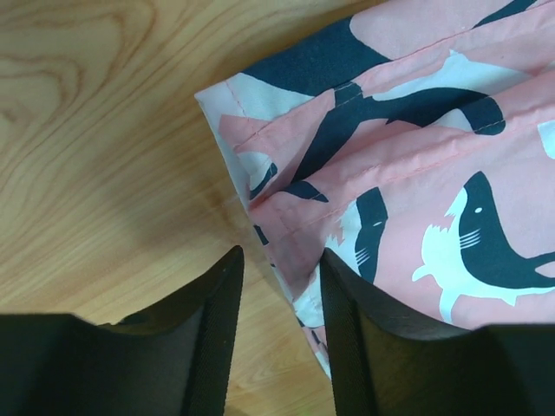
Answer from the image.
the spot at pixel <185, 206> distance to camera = 13.9 centimetres.
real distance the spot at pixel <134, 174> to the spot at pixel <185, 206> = 2.4 centimetres.
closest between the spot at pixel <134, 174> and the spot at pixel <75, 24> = The spot at pixel <75, 24>.
